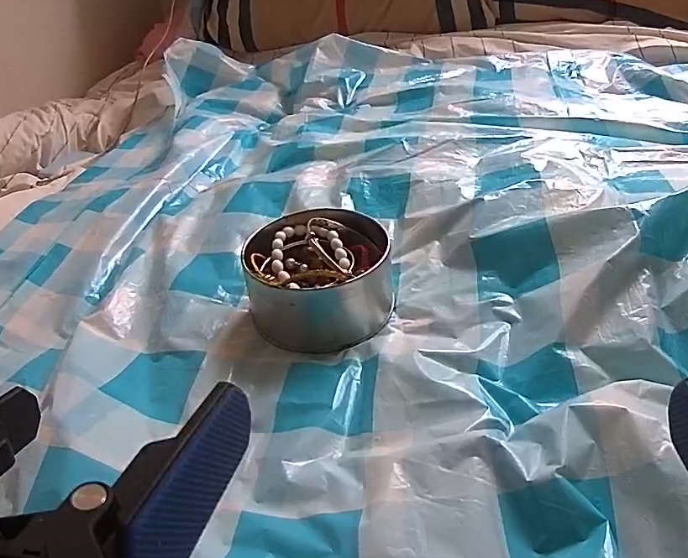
Work out how far the spot at (624,246) is from the camera's viewpoint.
a. 55.0cm
b. 27.5cm
=> b
Judging from the image, how far is the spot at (33,220) from the spot at (143,235)?
a. 16.7cm
b. 7.4cm
c. 11.1cm
d. 25.2cm
=> a
the spot at (574,140) or the spot at (268,521) nearer to camera
a. the spot at (268,521)
b. the spot at (574,140)
=> a
What's the distance to the spot at (33,220) from the camera position?
a. 49.1cm
b. 26.1cm
=> a
What is the distance between the camera and the spot at (536,58)?
a. 17.1cm
b. 155.2cm
c. 74.4cm
d. 35.7cm
=> c
How far apart are the spot at (624,246) and the spot at (574,140) in real space, point to point?
a. 38.5cm
b. 21.4cm
=> b
How far does the camera sit from the spot at (143,235)?
a. 93.3cm
b. 194.3cm
c. 44.8cm
=> c
